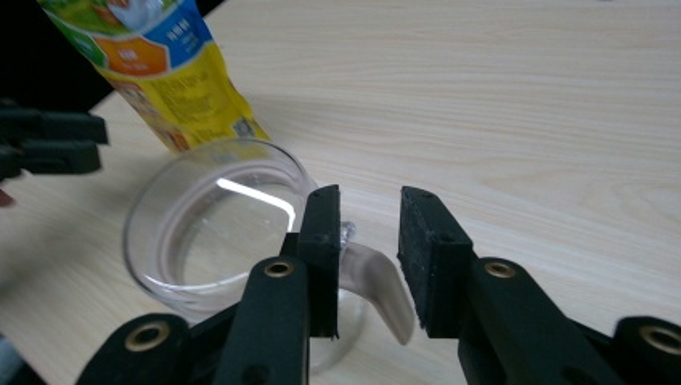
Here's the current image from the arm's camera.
[INFO] distance to the point at (212, 122) minus distance to the point at (270, 161): 10.1 centimeters
[INFO] real distance the point at (270, 161) to the point at (87, 154): 17.3 centimeters
[INFO] greater camera distance (the point at (163, 267), the point at (87, 154)): the point at (87, 154)
[INFO] the point at (304, 153) distance to camera: 30.6 centimeters
[INFO] the point at (672, 116) depth value: 23.7 centimeters
[INFO] the point at (220, 117) depth from viewpoint: 26.9 centimeters
[INFO] 3D dist the point at (220, 117) to the point at (212, 122): 0.8 centimeters
